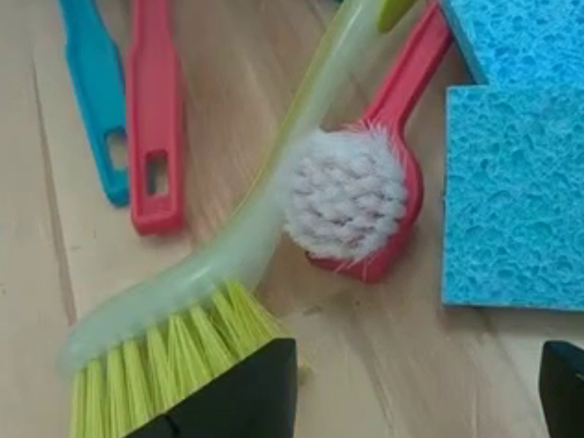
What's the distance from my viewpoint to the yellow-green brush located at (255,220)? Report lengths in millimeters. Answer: 181
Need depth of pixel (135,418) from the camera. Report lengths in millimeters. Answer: 154
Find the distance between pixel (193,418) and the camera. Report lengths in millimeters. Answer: 73
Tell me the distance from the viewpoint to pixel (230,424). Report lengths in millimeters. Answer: 71
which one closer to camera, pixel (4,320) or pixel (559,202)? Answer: pixel (559,202)
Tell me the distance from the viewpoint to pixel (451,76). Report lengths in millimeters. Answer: 218
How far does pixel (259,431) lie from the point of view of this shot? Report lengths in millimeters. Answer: 79
